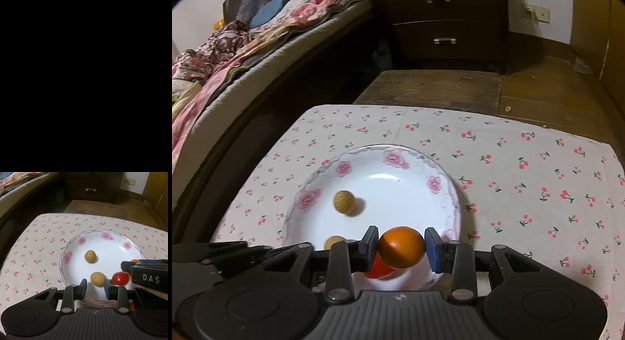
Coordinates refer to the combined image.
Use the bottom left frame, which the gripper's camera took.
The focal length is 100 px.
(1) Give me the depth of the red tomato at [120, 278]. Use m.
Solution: 0.173 m.
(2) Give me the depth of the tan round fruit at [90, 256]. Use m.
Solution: 0.200 m.
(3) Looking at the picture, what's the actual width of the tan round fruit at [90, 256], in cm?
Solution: 2.5 cm.
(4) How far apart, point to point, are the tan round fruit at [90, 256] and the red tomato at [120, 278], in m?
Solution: 0.077 m.
